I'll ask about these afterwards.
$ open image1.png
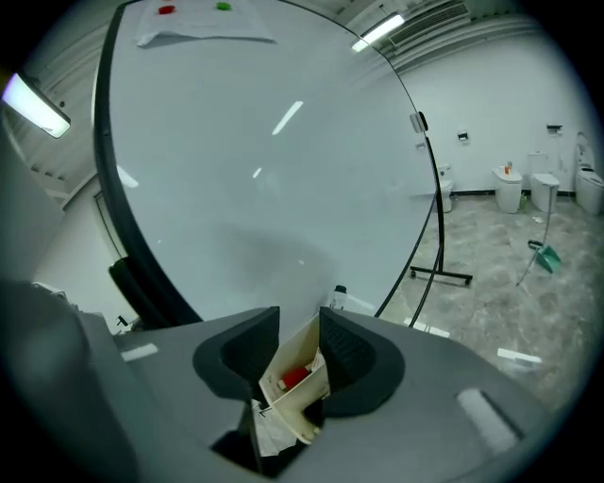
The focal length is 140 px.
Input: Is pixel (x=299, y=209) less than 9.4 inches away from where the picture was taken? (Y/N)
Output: Y
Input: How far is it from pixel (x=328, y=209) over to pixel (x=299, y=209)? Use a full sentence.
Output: In the real scene, pixel (x=328, y=209) and pixel (x=299, y=209) are separated by 1.7 inches, point to point.
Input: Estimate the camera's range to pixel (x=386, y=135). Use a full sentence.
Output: Along the camera's viewing axis, pixel (x=386, y=135) is 10.6 inches out.
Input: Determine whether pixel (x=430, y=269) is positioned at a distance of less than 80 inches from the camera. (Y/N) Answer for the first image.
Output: Y
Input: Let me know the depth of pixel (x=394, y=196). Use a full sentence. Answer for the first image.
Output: Seen from the camera, pixel (x=394, y=196) lies at a depth of 10.9 inches.
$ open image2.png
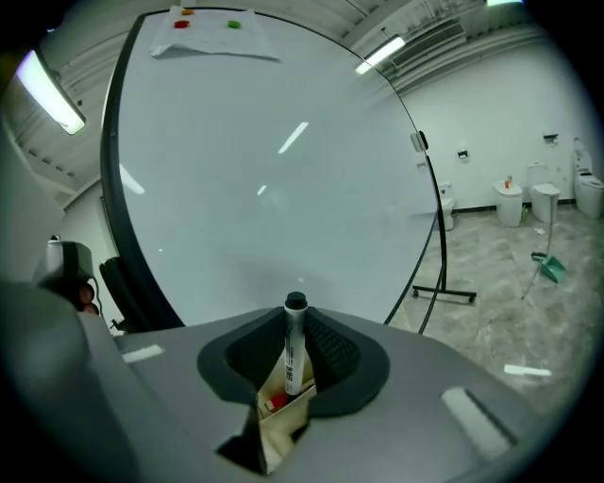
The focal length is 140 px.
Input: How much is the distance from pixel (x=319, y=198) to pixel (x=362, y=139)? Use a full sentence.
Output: As the crow flies, pixel (x=319, y=198) to pixel (x=362, y=139) is 7.5 inches.
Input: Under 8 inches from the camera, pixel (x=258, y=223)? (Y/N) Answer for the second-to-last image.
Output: Y
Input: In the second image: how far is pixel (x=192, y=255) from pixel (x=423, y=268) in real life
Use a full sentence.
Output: The segment joining pixel (x=423, y=268) and pixel (x=192, y=255) has a length of 78.9 inches.
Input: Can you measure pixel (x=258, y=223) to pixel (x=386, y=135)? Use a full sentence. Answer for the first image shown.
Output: Pixel (x=386, y=135) lies at a distance from pixel (x=258, y=223) of about 14.5 inches.
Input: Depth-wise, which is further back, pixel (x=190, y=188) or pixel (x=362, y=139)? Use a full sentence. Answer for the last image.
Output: For pixel (x=190, y=188) versus pixel (x=362, y=139), the deeper object is pixel (x=362, y=139).
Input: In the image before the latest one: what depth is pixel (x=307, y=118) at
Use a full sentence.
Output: The scene depth at pixel (x=307, y=118) is 5.9 inches.
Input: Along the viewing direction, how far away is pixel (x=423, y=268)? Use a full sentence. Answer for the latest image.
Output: The distance from the camera to pixel (x=423, y=268) comes out to 53.5 inches.
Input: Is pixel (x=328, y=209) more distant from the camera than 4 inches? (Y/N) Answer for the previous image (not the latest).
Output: Y
